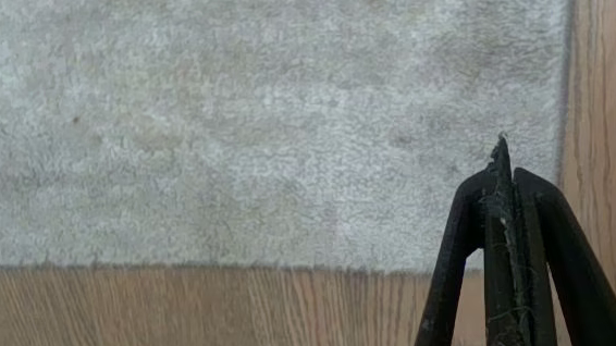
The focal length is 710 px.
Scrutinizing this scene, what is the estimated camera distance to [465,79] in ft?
1.486

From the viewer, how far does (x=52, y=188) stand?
55.1 cm

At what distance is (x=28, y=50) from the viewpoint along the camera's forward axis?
1.721 feet

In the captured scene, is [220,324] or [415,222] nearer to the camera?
[415,222]

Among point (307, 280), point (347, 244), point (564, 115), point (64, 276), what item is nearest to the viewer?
point (564, 115)

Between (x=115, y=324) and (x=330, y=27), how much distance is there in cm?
29.1

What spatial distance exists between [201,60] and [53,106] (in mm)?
112

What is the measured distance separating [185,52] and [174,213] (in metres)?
0.115

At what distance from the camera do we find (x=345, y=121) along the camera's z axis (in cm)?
48.1

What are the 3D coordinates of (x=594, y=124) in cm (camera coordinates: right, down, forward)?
(19.7, -3.4, 46.3)

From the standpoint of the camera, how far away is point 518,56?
0.444 m

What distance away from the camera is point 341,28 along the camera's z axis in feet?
1.540

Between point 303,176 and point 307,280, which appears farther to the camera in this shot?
point 307,280

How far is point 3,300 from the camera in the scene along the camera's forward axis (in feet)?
1.964

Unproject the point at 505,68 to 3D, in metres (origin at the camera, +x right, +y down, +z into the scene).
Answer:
(0.127, -0.068, 0.446)

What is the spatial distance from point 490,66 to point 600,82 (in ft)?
0.261

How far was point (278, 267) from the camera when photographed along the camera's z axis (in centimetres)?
52.2

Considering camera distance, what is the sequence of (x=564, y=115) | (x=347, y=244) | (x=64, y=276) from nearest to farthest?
(x=564, y=115) < (x=347, y=244) < (x=64, y=276)

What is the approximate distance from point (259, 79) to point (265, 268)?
5.41 inches

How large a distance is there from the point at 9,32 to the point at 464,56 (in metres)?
0.304

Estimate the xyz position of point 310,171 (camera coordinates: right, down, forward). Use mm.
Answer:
(4, 0, 496)

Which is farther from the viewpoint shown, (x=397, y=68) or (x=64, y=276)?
(x=64, y=276)

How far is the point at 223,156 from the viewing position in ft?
1.681
